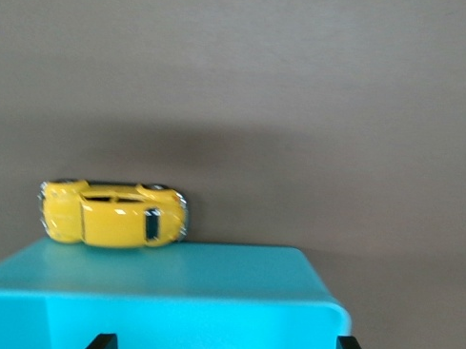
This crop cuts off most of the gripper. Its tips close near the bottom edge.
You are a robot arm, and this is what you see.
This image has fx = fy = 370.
### Where's the car relative to the claw, left or right? Tell me briefly.
Looks like left.

### What advance is still needed to bring the fingertips level with the car? No need to be exact. Tell me briefly.
10 centimetres more.

